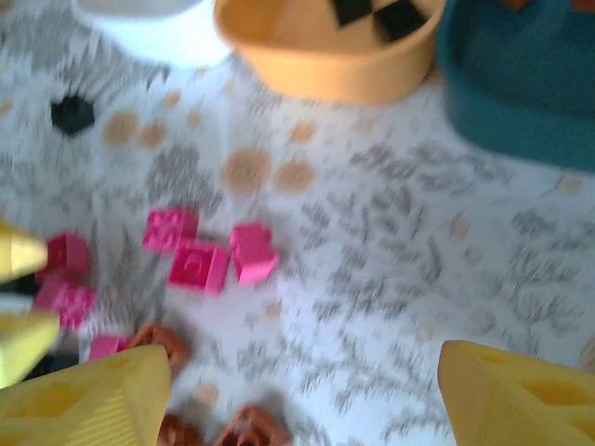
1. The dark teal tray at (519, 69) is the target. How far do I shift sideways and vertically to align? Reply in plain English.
To line the gripper up with the dark teal tray at (519, 69), it should move 15.1 cm right and 6.3 cm up.
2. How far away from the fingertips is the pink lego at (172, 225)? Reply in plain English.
The Euclidean distance from the gripper fingertips to the pink lego at (172, 225) is 19.6 cm.
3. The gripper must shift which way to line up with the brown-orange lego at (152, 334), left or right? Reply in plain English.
For alignment with the brown-orange lego at (152, 334), the direction of travel is left.
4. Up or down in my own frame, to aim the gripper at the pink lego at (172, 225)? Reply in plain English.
To aim directly at the pink lego at (172, 225), the end effector must shift, in its own frame, down.
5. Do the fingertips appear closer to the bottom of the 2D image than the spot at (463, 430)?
No.
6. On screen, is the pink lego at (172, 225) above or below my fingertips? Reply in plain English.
In the frame, the pink lego at (172, 225) is above the fingertips.
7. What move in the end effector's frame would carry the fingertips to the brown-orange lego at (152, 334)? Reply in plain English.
The TCP reaches the brown-orange lego at (152, 334) after a tool-frame translation of 9.9 cm left, 9.7 cm down and 11.7 cm forward.
